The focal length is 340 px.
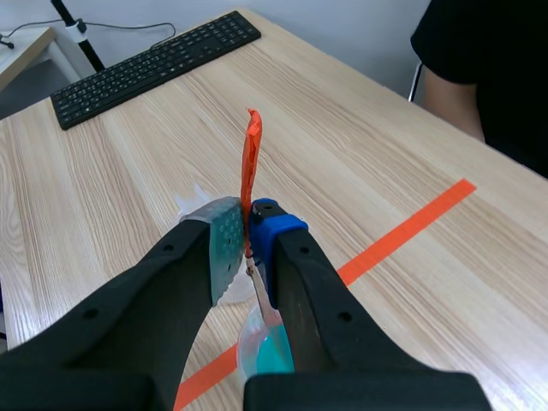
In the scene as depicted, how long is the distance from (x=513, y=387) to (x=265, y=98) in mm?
486

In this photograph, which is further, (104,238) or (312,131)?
(312,131)

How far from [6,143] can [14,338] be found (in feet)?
1.341

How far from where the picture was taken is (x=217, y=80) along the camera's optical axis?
61.6cm

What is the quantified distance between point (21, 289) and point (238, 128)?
14.33 inches

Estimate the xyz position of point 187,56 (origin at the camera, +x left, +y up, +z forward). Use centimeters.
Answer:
(18.2, 29.1, 65.9)

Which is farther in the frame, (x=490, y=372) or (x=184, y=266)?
(x=490, y=372)

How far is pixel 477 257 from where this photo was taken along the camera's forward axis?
343 mm

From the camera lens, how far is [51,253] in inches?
17.42

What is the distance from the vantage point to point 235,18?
714 millimetres

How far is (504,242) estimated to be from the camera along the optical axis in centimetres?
34.8

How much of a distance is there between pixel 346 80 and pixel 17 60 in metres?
0.806

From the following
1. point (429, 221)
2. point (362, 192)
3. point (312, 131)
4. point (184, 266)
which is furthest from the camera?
point (312, 131)

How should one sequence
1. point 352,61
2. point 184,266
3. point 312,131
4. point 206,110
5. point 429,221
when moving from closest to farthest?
point 184,266
point 429,221
point 312,131
point 206,110
point 352,61

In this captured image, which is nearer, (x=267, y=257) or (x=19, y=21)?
(x=267, y=257)

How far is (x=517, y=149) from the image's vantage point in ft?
1.600

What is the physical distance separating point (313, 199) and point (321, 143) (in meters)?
0.098

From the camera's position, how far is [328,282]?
0.076 meters

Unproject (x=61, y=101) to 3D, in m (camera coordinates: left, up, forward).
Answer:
(0.418, 0.197, 0.634)

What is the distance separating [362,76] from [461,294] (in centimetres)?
37.7

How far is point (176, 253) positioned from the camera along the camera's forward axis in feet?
0.282

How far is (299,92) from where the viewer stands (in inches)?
21.79

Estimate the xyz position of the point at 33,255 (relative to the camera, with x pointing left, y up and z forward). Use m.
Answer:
(0.331, -0.070, 0.447)
